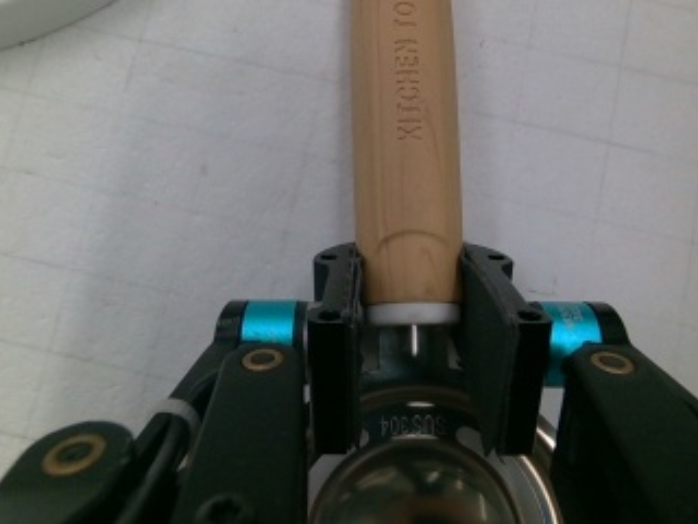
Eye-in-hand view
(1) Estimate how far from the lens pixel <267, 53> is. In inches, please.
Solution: Approximately 4.6 inches
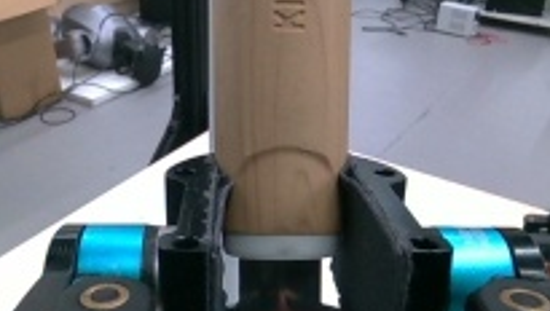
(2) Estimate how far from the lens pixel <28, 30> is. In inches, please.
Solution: Approximately 86.0 inches
